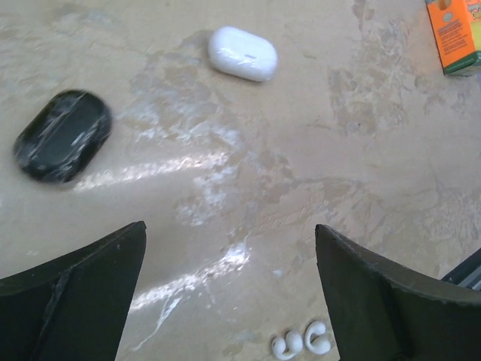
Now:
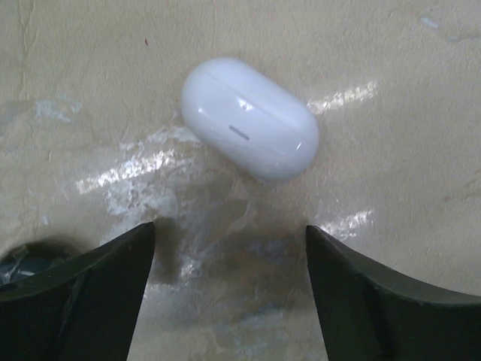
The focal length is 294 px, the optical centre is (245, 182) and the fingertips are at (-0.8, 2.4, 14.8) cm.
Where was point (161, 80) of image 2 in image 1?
[175, 27]
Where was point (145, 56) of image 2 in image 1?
[167, 11]
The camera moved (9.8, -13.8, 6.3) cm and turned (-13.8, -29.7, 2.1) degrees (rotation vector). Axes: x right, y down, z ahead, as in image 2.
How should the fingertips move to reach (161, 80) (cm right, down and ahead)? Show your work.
Same point in image 1: (175, 27)
Lens distortion: small
Corrected for the turn = (175, 27) rotated by (13.8, 29.7, -2.1) degrees = (325, -81)
Parallax in x = 325 - 161 = 164 px
Pixels from centre = 325 - 245 = 80 px
Depth = (focal length * move right - pixels from centre * move ahead) / parallax = (294 * 9.8 - 80 * 6.3) / 164 = (2881.2 - 504) / 164 = 2377.2 / 164 = 14.5 cm
Right of the camera = (x - centre x) * depth / focal length = (161 - 245) * 14.5 / 294 = -4.1 cm
Down from the camera = (y - centre y) * depth / focal length = (80 - 182) * 14.5 / 294 = -5.0 cm
Offset = (right, down, depth) - fingertips = (-4.1, -5.0, 14.5) - (-0.8, 2.4, 14.8) = (-3.3, -7.4, -0.3) cm
Would closing now pinch that exact spot? no
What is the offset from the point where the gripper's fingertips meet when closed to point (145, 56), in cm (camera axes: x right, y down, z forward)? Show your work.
Same point in image 1: (167, 11)
Lens distortion: small
Corrected for the turn = (167, 11) rotated by (13.8, 29.7, -2.1) degrees = (315, -99)
Parallax in x = 315 - 145 = 170 px
Pixels from centre = 315 - 245 = 70 px
Depth = (focal length * move right - pixels from centre * move ahead) / parallax = (294 * 9.8 - 70 * 6.3) / 170 = (2881.2 - 441) / 170 = 2440.2 / 170 = 14.4 cm
Right of the camera = (x - centre x) * depth / focal length = (145 - 245) * 14.4 / 294 = -4.9 cm
Down from the camera = (y - centre y) * depth / focal length = (56 - 182) * 14.4 / 294 = -6.2 cm
Offset = (right, down, depth) - fingertips = (-4.9, -6.2, 14.4) - (-0.8, 2.4, 14.8) = (-4.1, -8.6, -0.4) cm
Would closing now pinch that exact spot? no
